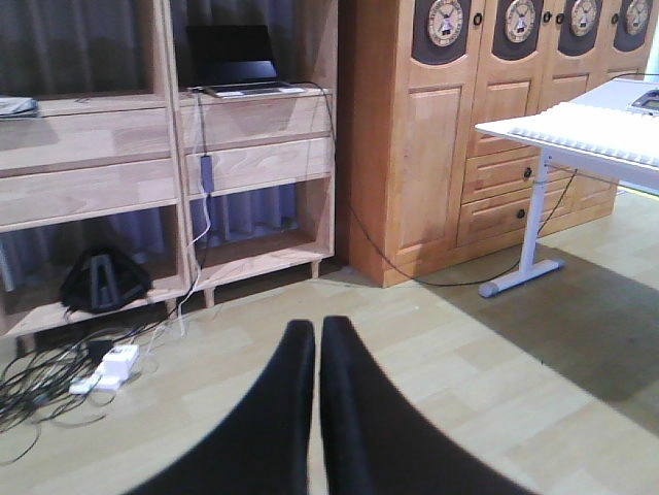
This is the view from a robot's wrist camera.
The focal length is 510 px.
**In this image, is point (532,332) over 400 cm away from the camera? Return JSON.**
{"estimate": false}

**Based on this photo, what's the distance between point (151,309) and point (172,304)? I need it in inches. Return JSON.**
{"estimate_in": 3.8}

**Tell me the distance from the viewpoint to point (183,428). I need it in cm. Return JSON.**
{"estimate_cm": 133.2}

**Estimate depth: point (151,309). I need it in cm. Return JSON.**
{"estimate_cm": 184.1}

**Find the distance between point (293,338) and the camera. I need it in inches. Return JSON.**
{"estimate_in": 4.2}

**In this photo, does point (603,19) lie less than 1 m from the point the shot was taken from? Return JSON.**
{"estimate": false}

